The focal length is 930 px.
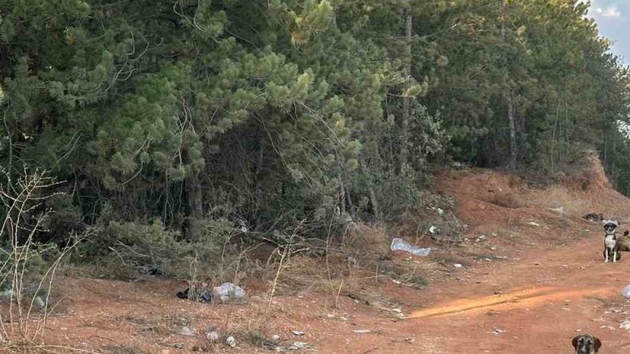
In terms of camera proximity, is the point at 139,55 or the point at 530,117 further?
the point at 530,117

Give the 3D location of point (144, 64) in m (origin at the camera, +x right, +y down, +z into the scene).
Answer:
(-2.50, -1.66, 13.84)

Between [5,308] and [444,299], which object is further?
[444,299]

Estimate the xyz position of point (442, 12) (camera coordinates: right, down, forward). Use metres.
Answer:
(3.03, -3.91, 21.99)

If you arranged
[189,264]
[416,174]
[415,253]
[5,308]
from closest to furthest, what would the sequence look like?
[5,308] → [189,264] → [415,253] → [416,174]

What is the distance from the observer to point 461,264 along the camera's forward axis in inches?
721

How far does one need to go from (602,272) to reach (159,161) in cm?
858

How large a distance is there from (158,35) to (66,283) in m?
4.32

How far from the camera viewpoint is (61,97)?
12.6m

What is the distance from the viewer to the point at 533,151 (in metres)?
31.8

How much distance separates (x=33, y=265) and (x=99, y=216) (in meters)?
3.34

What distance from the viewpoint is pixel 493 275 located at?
17.2 meters

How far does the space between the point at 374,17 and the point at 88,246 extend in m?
9.28

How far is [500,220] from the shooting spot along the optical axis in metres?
24.1

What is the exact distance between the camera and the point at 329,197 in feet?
51.4

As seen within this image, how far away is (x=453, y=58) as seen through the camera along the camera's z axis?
2529cm

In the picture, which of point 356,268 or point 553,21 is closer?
point 356,268

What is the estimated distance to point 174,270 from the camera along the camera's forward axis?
1341cm

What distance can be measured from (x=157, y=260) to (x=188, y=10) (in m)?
3.82

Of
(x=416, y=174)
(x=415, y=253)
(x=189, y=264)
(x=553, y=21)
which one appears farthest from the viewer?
(x=553, y=21)

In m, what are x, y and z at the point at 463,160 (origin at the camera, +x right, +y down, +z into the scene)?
(4.97, -0.57, 30.83)

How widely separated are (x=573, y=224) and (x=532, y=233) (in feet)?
8.47

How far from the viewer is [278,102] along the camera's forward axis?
13.2 metres
